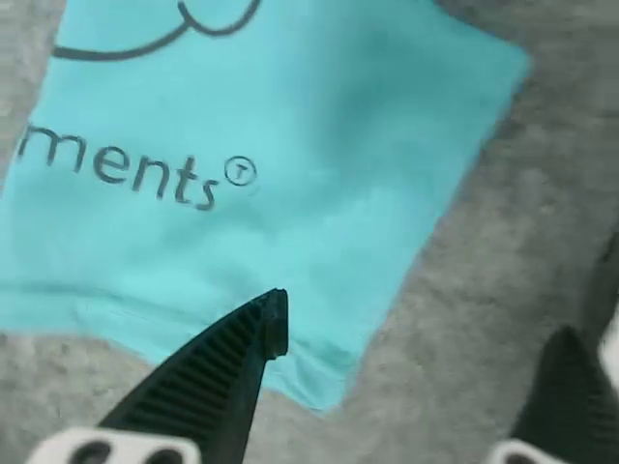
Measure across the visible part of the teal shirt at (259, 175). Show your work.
True size ≈ 16.7 cm
Opposite edges: (29, 118), (436, 220)
Apparent size = √((436 - 29)² + (220 - 118)²) = 420 px
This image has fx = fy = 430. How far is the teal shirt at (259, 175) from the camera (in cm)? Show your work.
Distance = focal length × true size / apparent size = 430 × 16.7 / 420 = 17.1 cm
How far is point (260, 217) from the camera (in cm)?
18.3
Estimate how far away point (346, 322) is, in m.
0.20
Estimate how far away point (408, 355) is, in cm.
20.7
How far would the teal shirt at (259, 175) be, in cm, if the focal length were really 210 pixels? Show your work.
Distance = focal length × true size / apparent size = 210 × 16.7 / 420 = 8.3 cm
